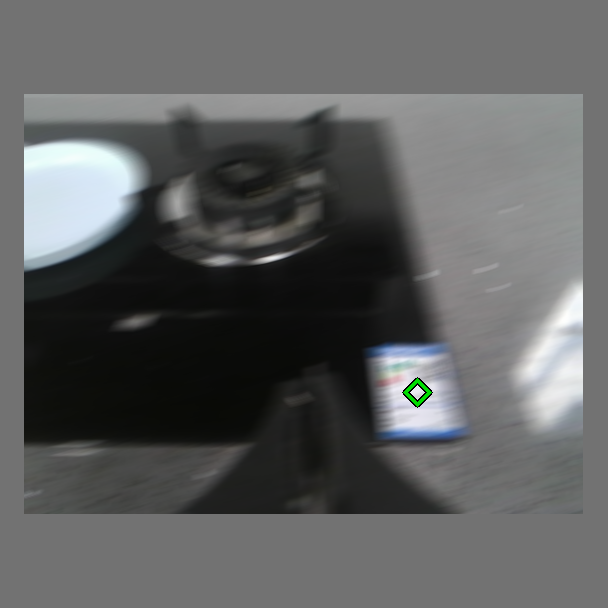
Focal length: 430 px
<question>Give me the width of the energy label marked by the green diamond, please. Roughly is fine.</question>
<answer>47 millimeters.</answer>
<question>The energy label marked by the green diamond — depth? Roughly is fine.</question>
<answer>278 millimeters.</answer>
